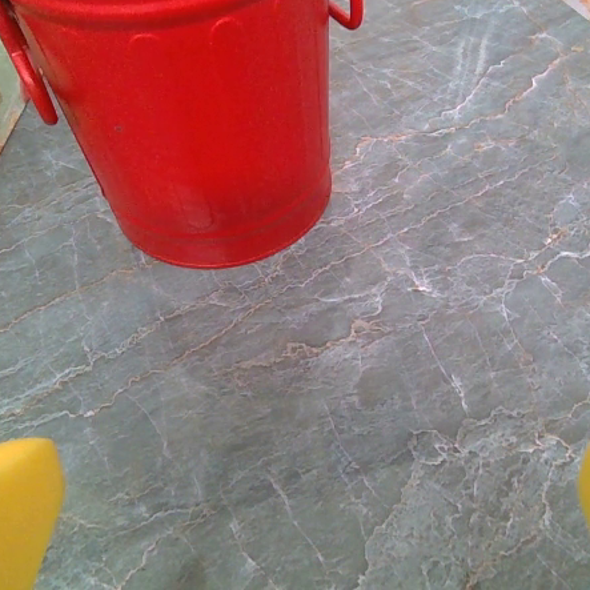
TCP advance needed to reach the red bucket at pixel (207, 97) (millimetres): 77
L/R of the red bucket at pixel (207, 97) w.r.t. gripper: left
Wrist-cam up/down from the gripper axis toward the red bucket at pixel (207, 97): up
